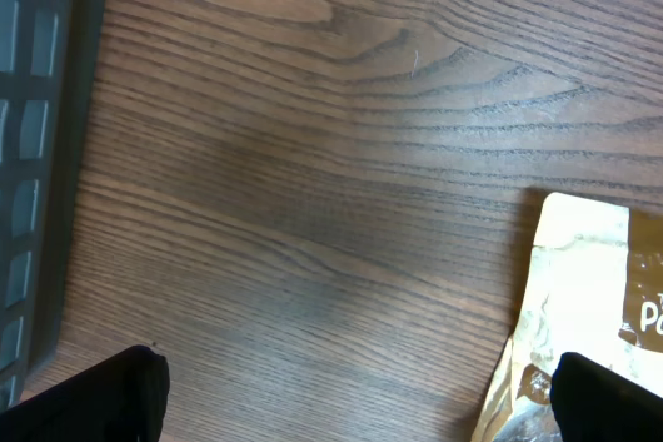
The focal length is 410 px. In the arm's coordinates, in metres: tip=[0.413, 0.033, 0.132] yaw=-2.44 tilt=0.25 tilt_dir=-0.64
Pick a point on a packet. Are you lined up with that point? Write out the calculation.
Packet: at (638, 302)
Spot straight below the gripper: (369, 234)
Error right in the picture ≈ 0.138 m
Error up in the picture ≈ -0.026 m
Picture right, in the arm's axes = (cos(yaw), sin(yaw)) = (cos(-2.44), sin(-2.44)) = (-0.764, -0.645)
Picture up, in the arm's axes = (-sin(yaw), cos(yaw)) = (0.645, -0.764)
Move = error right × picture right + error up × picture up = 0.138 × (-0.764, -0.645) + (-0.026) × (0.645, -0.764) = (-0.122, -0.069) m
New position = tip + move = (0.413, 0.033) + (-0.122, -0.069) = (0.291, -0.036) m
Length of the move = √((-0.122)² + (-0.069)²) = 0.140 m
Lined up (within 0.02 m)? 0.140 ≥ 0.02, so no
